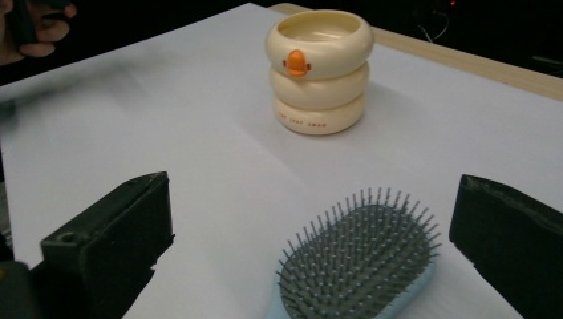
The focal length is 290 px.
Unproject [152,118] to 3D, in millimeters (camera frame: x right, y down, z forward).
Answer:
(-164, -51, 365)

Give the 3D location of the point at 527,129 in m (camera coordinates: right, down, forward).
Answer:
(0.243, -0.029, 0.283)

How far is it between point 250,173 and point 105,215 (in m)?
0.216

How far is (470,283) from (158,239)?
19.9cm

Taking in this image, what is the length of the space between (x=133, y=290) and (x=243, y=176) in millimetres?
209

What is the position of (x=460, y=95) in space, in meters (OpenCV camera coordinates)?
(0.209, -0.075, 0.335)

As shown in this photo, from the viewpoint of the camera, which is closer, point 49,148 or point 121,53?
point 49,148

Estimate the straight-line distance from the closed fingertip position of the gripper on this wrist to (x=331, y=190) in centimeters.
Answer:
14.6

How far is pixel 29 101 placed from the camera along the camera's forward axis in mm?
431

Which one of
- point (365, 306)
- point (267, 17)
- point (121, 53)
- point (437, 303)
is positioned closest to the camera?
point (365, 306)

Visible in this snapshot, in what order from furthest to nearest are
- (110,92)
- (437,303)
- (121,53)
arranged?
(121,53) > (110,92) > (437,303)

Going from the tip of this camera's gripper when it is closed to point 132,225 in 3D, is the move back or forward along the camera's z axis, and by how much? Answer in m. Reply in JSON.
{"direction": "back", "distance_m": 0.044}

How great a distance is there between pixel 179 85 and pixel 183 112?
0.238ft

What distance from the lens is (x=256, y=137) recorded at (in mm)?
316

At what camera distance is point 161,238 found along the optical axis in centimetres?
8.0

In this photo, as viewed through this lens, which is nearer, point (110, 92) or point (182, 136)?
point (182, 136)

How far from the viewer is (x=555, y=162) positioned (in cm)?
25.0

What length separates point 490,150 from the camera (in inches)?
10.54

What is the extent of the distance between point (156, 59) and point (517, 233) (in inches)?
21.31

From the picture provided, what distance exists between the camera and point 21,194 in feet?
0.950

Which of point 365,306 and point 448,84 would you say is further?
point 448,84

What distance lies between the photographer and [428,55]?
1.476 feet

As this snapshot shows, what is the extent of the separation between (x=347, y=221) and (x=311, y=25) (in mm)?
207

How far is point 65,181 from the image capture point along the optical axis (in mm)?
297

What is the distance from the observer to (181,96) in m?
0.397

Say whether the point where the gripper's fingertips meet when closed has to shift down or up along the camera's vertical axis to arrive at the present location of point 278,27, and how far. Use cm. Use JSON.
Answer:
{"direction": "up", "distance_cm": 13.3}

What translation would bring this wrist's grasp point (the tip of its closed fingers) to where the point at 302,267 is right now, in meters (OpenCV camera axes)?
(0.004, 0.062, 0.070)
